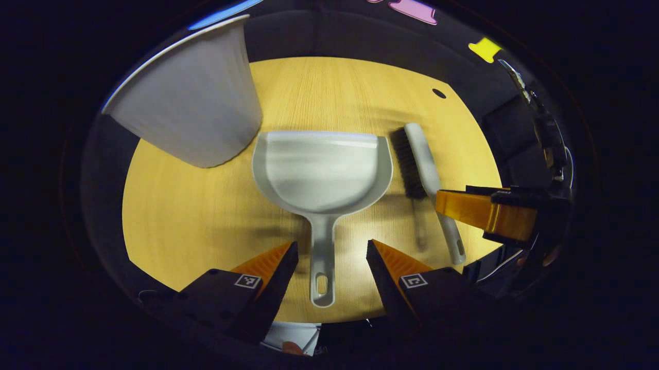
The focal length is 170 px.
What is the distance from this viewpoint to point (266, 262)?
0.337ft

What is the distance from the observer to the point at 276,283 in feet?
0.291

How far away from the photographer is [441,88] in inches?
14.55

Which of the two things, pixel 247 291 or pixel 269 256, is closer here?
pixel 247 291

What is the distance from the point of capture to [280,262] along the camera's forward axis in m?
0.106

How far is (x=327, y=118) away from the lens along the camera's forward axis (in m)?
0.276

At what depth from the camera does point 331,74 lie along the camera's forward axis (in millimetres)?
323

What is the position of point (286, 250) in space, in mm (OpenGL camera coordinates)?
(-36, -59, -125)

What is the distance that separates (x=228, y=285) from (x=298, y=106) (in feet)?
1.076

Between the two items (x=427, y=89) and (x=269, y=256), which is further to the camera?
(x=427, y=89)

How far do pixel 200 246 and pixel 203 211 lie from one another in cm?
7.1

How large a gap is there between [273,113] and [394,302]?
0.348 metres

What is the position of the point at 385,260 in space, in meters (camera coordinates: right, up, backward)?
(0.041, -0.060, -0.106)

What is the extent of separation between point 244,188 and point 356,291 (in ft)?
0.809

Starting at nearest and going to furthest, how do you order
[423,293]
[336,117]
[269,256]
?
1. [423,293]
2. [269,256]
3. [336,117]

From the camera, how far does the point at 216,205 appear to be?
0.220 m

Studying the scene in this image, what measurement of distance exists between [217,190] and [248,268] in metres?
0.195

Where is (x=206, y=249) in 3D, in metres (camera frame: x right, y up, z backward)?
(-0.204, -0.116, -0.198)

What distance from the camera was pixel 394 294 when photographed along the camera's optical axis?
2.80 inches

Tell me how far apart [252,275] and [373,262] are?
0.318 feet

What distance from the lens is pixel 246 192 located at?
0.230m

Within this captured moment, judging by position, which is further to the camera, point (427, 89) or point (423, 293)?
point (427, 89)

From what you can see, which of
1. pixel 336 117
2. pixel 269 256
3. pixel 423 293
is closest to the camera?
pixel 423 293
